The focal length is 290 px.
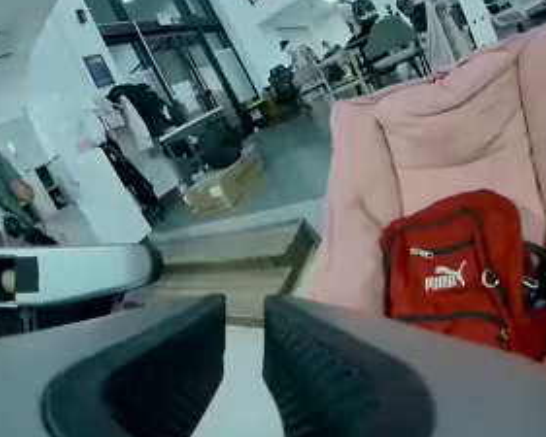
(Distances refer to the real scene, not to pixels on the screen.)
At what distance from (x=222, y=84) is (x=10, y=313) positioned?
220.93 inches

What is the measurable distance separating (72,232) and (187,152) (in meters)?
1.29

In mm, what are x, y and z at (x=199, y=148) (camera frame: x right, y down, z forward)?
(-713, -667, 2699)

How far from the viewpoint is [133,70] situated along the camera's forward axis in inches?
139.38

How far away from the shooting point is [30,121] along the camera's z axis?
1.97m

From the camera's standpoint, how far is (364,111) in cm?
75.8

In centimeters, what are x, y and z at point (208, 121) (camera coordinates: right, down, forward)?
(-63.2, -95.4, 272.3)

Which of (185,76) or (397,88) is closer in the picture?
(397,88)

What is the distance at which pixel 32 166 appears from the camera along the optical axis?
1954 mm

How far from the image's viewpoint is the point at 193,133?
106.84 inches

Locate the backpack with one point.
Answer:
(461, 268)

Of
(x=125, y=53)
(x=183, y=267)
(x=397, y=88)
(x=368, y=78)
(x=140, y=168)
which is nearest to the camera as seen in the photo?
(x=397, y=88)

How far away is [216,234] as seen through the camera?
2179 mm

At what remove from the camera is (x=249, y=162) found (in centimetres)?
263.7

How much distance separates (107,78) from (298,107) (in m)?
3.24

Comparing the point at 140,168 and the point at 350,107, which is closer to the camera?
the point at 350,107

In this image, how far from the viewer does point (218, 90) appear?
494.3 cm

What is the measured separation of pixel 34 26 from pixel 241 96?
13.029ft
